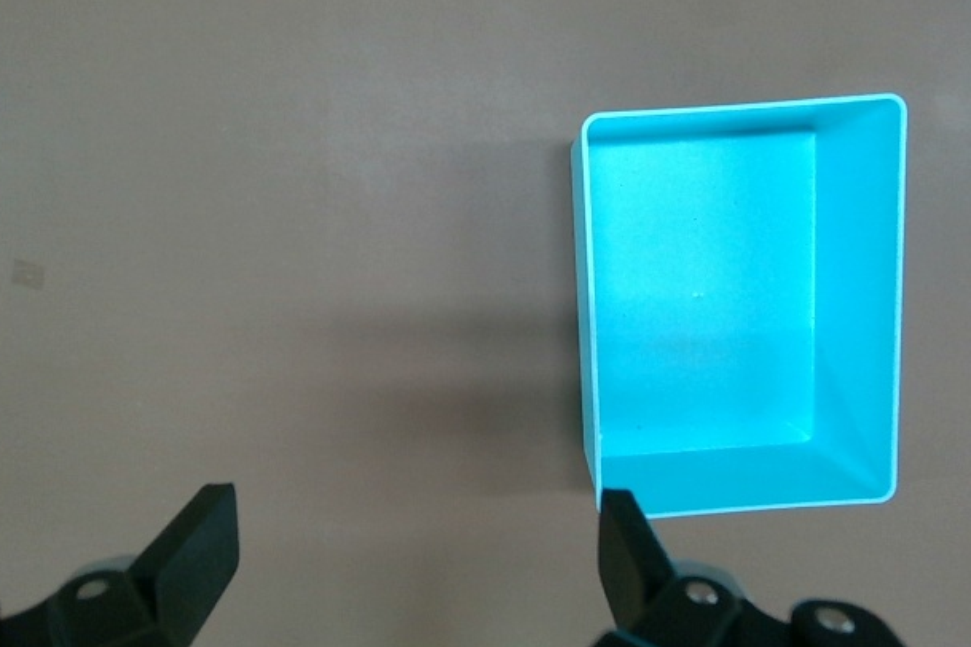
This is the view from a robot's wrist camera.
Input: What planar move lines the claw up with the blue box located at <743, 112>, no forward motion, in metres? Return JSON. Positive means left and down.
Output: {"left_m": -0.223, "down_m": -0.150}
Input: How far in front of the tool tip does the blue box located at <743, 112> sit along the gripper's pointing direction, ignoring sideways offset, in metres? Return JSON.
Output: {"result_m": 0.313}
